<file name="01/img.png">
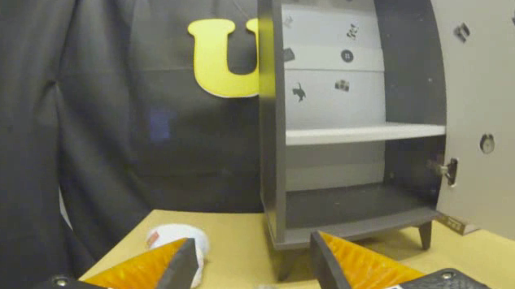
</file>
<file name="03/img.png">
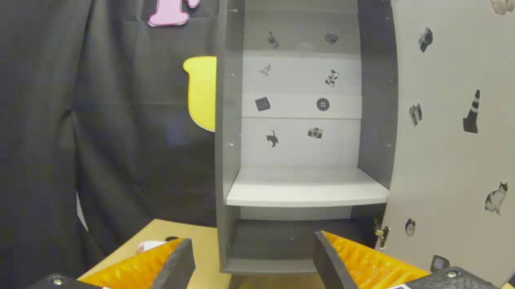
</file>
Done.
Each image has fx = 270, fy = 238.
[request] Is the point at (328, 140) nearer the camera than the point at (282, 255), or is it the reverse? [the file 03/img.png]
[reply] the point at (282, 255)
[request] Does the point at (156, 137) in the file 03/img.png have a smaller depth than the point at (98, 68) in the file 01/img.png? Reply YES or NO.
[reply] NO
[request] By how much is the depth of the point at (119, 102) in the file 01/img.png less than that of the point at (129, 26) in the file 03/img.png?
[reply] 4.9in
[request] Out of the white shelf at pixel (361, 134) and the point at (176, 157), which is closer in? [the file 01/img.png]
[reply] the white shelf at pixel (361, 134)
